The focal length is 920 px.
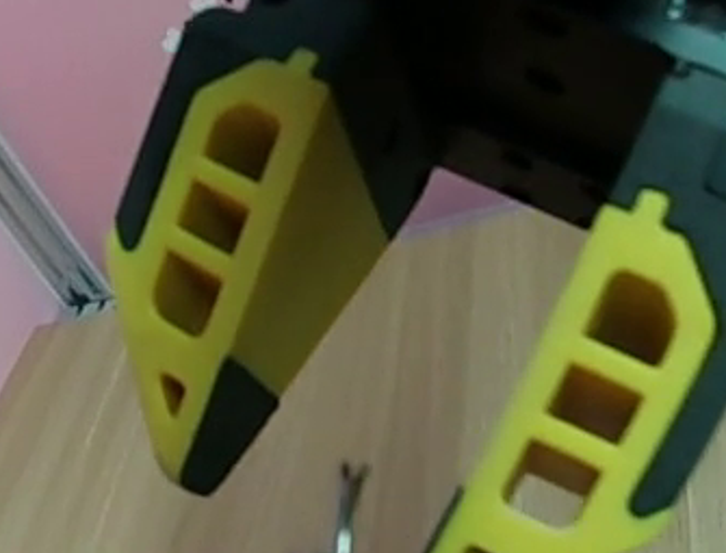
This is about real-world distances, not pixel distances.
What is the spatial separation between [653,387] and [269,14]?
7.4cm

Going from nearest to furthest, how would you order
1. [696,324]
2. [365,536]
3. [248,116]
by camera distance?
[696,324] → [248,116] → [365,536]

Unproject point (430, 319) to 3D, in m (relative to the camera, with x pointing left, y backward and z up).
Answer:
(-0.046, -0.624, -0.030)

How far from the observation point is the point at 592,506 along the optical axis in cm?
10.8

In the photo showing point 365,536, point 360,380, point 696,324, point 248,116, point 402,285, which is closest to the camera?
point 696,324

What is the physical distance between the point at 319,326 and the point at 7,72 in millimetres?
724

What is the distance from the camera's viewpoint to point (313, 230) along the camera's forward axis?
13.5 centimetres

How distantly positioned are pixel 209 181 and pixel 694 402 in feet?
0.236

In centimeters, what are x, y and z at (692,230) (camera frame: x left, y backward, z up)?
(-4.0, -10.6, 0.5)

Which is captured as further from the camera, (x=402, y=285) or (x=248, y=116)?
(x=402, y=285)

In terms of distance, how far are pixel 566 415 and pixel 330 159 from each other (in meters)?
0.050

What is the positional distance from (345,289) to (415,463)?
0.396 m

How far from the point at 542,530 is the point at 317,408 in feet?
1.650

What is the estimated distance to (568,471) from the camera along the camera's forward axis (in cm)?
11.3

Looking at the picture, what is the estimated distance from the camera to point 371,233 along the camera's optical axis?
158 mm

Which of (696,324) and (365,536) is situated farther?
(365,536)

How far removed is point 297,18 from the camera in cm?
12.7

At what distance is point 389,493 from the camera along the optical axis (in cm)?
52.7

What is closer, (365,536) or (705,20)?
(705,20)

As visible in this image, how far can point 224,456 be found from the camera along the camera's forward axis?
0.138m

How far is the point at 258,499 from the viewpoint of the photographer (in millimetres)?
567

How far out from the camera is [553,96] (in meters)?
0.136

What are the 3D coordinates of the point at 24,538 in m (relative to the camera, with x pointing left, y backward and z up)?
(0.249, -0.628, -0.202)
